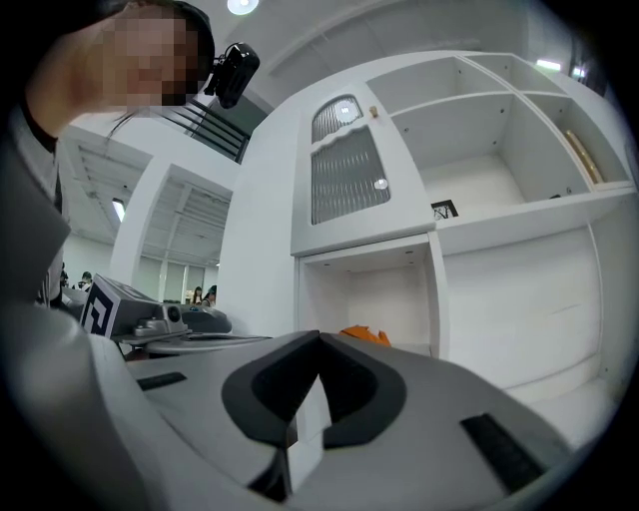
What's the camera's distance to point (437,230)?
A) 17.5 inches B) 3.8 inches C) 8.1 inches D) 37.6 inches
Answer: C
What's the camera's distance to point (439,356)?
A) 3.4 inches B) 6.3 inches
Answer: B
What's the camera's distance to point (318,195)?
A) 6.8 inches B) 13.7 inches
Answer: B
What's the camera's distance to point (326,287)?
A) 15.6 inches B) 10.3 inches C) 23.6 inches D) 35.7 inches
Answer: A
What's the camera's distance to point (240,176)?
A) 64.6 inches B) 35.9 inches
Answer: A
